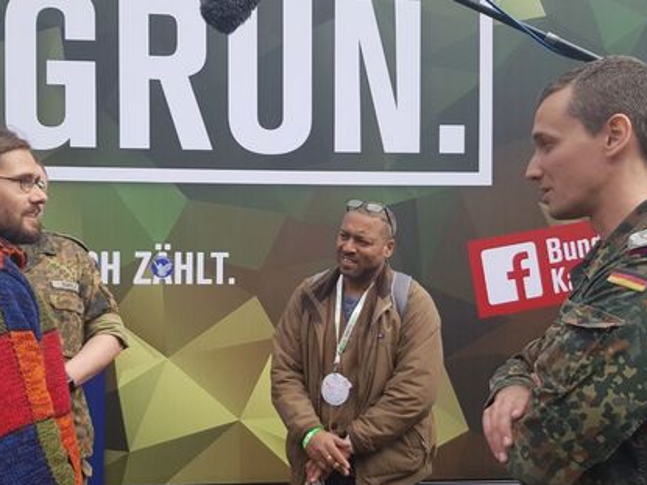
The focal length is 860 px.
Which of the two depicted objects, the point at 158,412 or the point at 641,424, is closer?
the point at 641,424

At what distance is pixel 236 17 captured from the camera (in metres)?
1.90

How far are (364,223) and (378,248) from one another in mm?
80

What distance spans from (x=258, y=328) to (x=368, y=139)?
64 centimetres

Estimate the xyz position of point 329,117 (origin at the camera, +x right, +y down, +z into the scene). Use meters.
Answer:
(0.02, -0.36, 2.54)

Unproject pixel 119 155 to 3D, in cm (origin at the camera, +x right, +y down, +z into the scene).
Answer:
(-58, -25, 244)

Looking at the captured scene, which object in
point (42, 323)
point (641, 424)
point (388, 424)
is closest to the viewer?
point (641, 424)

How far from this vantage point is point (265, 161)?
2514 millimetres

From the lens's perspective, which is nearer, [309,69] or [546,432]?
[546,432]

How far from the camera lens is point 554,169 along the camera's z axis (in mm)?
1388

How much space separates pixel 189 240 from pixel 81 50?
2.00ft

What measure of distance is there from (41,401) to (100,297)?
0.92m

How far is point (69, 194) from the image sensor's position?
2.42m

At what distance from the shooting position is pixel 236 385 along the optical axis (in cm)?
250

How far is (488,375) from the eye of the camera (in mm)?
2634

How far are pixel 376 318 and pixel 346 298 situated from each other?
0.41 ft

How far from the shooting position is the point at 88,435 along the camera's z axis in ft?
7.23

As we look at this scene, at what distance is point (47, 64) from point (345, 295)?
3.49 feet

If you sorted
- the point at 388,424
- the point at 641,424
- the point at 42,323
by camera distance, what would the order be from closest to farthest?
the point at 641,424 < the point at 42,323 < the point at 388,424

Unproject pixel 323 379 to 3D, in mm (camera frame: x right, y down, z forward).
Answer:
(0, 386, 2417)

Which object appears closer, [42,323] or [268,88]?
[42,323]

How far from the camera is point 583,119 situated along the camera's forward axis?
4.46 ft

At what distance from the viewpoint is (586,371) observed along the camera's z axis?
4.07 ft
